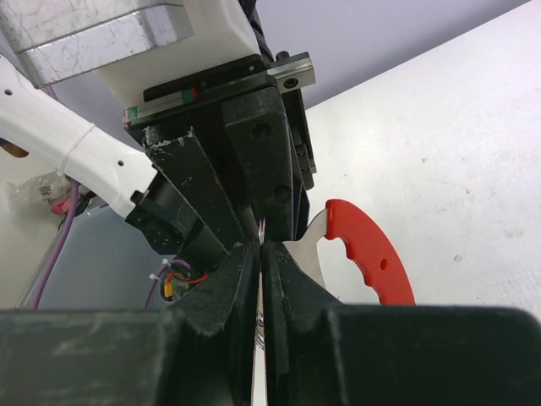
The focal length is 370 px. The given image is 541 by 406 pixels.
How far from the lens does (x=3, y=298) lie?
226.9 centimetres

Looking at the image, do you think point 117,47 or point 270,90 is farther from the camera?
point 270,90

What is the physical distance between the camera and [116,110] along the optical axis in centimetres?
68.4

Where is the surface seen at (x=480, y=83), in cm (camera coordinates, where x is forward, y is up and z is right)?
(45.6, 14.9, 26.2)

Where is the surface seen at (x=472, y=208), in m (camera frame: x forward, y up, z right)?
(0.353, -0.005, 0.194)

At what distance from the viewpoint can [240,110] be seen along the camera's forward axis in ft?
0.45

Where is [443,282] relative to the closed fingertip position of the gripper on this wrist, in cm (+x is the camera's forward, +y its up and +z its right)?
(17.2, -5.2, 15.6)

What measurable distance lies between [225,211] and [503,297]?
9.84 inches

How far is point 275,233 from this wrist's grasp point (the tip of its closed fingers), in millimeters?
22

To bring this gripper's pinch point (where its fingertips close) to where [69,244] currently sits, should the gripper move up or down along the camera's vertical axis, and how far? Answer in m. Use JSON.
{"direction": "down", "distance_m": 0.075}

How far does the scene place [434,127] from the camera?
1.471 ft

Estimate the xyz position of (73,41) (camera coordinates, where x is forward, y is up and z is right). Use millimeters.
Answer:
(90, 40, -49)

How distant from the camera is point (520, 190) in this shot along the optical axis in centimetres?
33.8

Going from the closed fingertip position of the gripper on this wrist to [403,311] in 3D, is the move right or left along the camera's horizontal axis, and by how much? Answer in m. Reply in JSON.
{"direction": "right", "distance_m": 0.016}

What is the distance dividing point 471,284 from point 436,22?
1.414 ft

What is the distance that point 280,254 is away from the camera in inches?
4.96

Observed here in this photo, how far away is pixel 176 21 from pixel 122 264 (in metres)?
0.61

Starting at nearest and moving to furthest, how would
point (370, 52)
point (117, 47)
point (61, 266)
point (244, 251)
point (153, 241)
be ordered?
point (117, 47) < point (244, 251) < point (153, 241) < point (370, 52) < point (61, 266)

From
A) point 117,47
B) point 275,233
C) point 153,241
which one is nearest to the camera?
point 117,47

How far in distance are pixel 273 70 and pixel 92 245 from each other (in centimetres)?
72.2

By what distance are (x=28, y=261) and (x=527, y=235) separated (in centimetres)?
287.5

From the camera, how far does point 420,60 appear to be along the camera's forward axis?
55.7cm

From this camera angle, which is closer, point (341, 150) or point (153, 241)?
point (153, 241)

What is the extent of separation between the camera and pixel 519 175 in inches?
13.69

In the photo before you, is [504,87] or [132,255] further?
[132,255]

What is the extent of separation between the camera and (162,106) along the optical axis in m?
0.14

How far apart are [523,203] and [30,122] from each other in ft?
1.55
